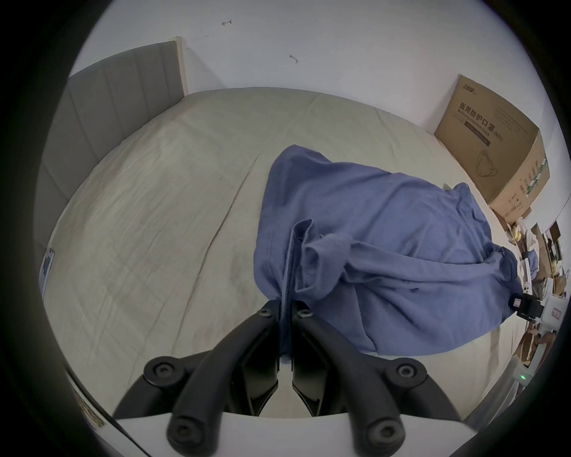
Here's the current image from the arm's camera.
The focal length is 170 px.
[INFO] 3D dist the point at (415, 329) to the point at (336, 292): 11 cm
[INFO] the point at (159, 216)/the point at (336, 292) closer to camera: the point at (336, 292)
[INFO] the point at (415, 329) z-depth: 13 cm
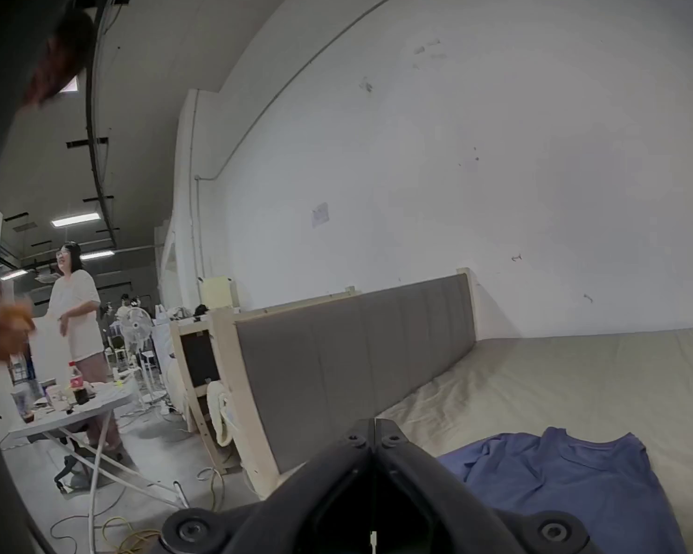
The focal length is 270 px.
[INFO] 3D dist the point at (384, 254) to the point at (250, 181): 226 cm
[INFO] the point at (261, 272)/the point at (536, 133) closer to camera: the point at (536, 133)
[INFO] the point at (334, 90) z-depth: 191 cm
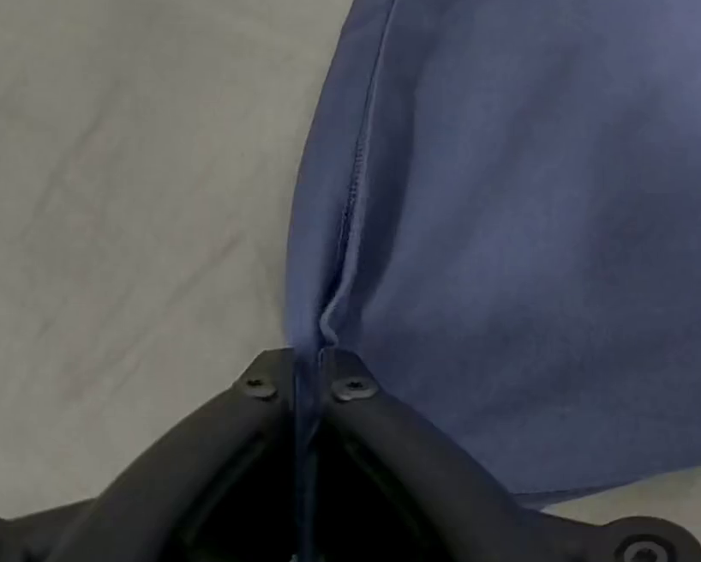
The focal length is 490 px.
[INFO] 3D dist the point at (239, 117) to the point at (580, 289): 13 cm
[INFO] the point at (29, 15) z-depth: 14 cm
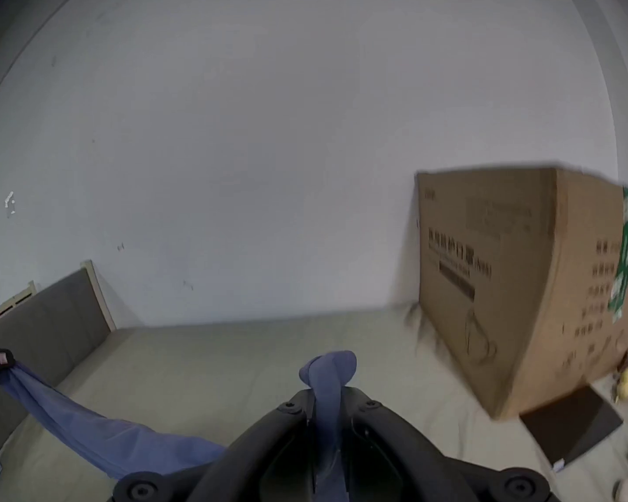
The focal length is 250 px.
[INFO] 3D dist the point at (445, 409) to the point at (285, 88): 102 cm
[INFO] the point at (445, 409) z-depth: 39 cm
